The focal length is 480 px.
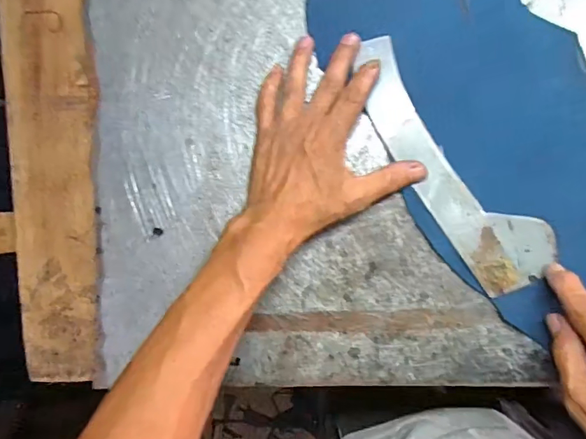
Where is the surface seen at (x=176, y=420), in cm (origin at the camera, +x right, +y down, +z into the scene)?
(-7.2, 12.4, 29.3)

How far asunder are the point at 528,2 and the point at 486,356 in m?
0.278

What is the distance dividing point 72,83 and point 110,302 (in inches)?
7.99

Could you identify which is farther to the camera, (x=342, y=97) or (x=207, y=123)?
(x=207, y=123)

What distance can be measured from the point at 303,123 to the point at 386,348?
0.194 m

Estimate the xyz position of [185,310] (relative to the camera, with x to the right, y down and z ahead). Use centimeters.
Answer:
(-7.4, 6.3, 32.6)

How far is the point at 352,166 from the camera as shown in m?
0.393

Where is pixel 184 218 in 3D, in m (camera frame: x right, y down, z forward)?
(-0.095, -0.001, 0.416)

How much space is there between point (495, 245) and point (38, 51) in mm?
433

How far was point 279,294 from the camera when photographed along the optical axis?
0.403 m

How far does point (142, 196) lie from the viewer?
1.377ft

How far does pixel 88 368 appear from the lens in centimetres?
43.9

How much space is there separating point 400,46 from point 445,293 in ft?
0.663

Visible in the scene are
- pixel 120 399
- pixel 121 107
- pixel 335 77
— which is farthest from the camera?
pixel 121 107

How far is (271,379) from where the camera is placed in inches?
15.86

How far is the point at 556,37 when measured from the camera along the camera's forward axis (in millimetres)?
363

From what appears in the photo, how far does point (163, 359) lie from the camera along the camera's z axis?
310 mm

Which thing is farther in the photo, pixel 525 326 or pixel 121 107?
pixel 121 107

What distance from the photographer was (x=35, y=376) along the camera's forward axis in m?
0.437

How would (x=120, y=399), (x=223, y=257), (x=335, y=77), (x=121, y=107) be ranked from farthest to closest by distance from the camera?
(x=121, y=107) > (x=335, y=77) > (x=223, y=257) > (x=120, y=399)

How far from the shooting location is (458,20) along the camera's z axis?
374 mm

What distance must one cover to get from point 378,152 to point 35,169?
316 mm

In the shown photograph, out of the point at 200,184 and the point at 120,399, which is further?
the point at 200,184
